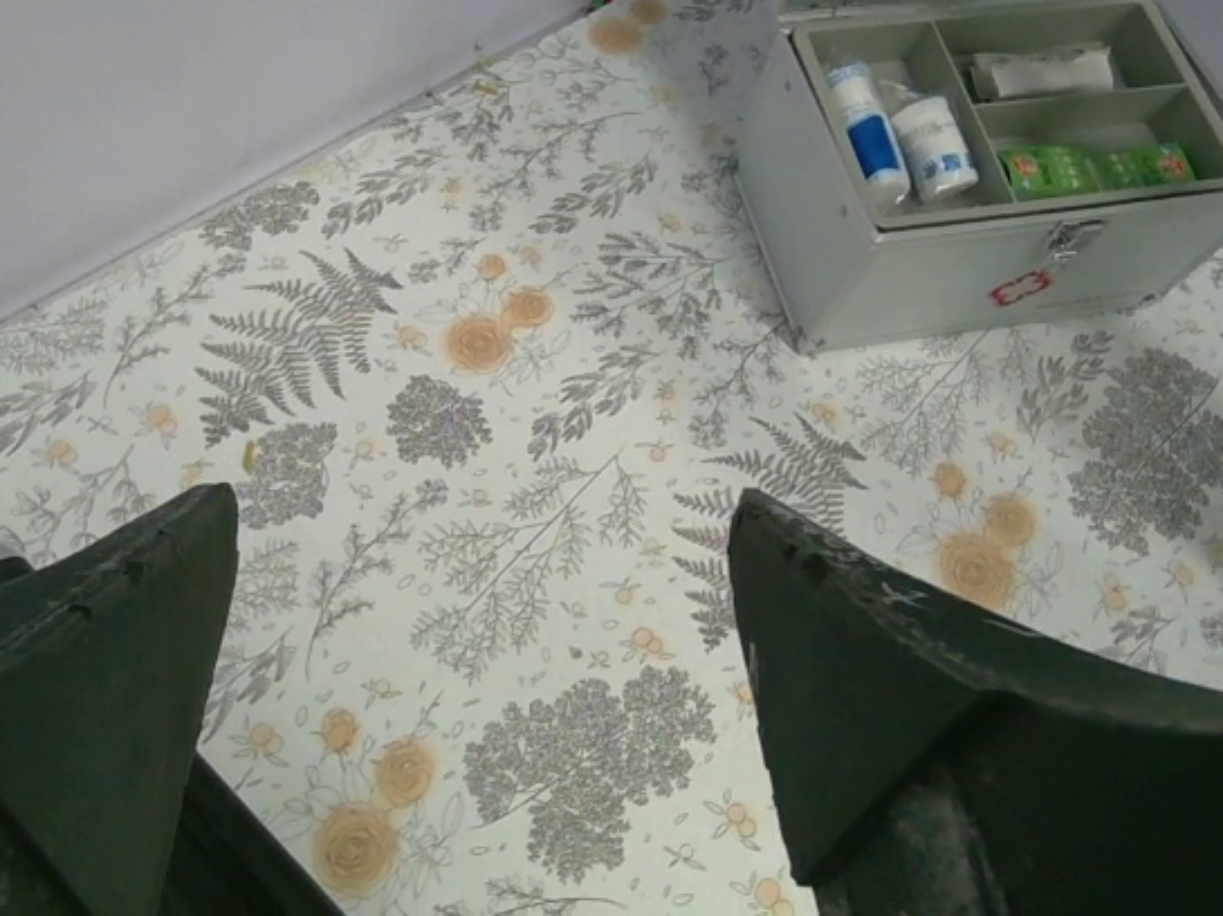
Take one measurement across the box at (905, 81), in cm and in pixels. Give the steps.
Real size: about 25.9 cm
Edges: (753, 101), (1185, 46)
Apparent size = sqrt((1185 - 753)^2 + (101 - 46)^2) = 435 px
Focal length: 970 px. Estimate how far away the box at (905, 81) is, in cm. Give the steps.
Distance from the camera = focal length * real size / apparent size = 970 * 25.9 / 435 = 57.8 cm
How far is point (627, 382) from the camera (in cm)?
58.8
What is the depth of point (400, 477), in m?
0.551
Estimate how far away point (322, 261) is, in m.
0.619
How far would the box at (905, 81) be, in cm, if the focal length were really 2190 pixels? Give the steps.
Distance from the camera = focal length * real size / apparent size = 2190 * 25.9 / 435 = 130.4 cm
